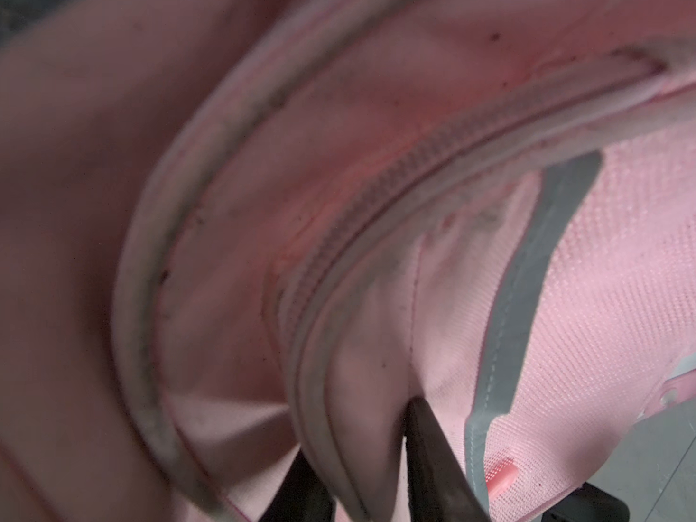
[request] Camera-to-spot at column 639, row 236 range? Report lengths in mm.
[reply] 68
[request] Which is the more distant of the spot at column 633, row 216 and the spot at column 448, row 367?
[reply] spot at column 448, row 367
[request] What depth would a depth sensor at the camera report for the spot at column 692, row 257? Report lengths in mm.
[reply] 76
